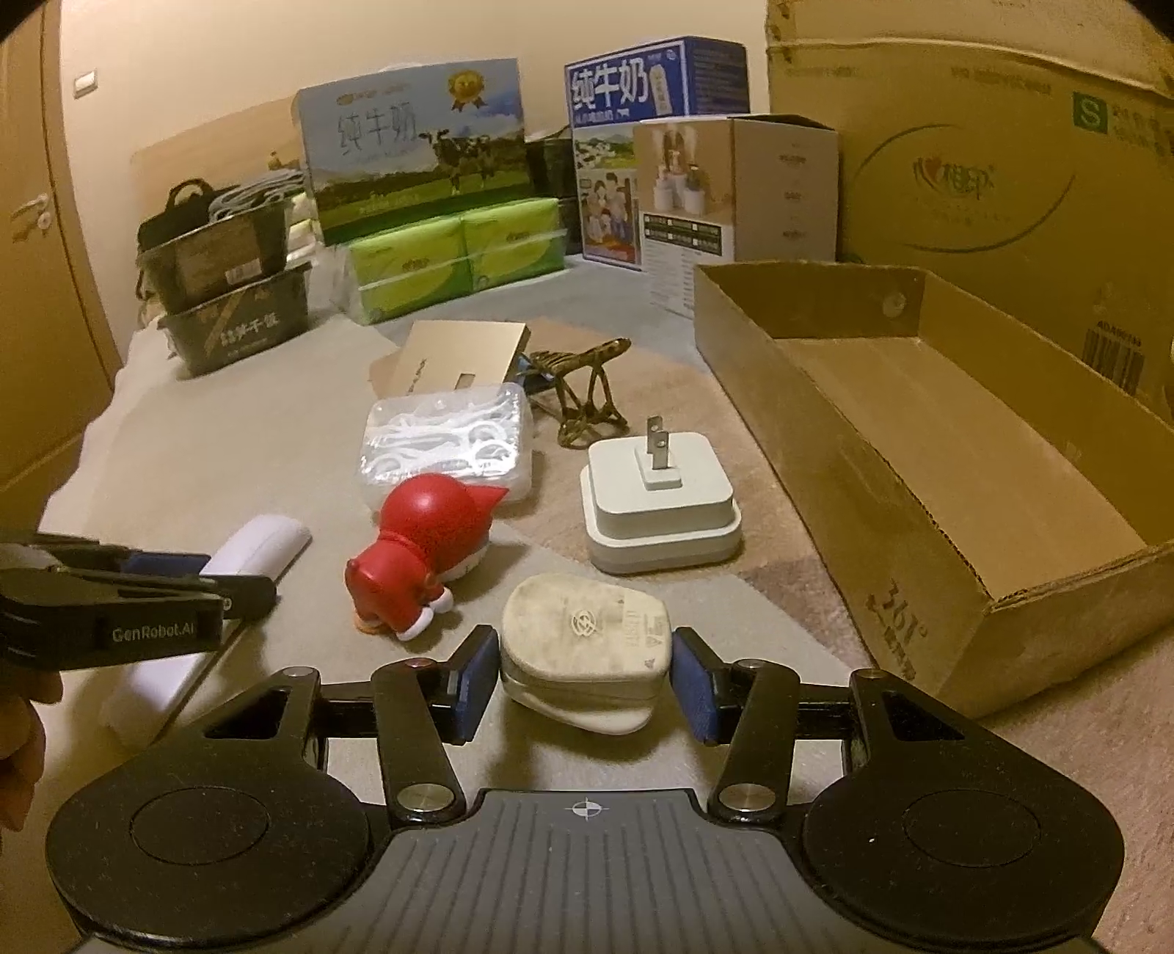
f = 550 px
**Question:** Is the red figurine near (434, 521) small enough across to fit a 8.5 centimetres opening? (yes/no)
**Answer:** yes

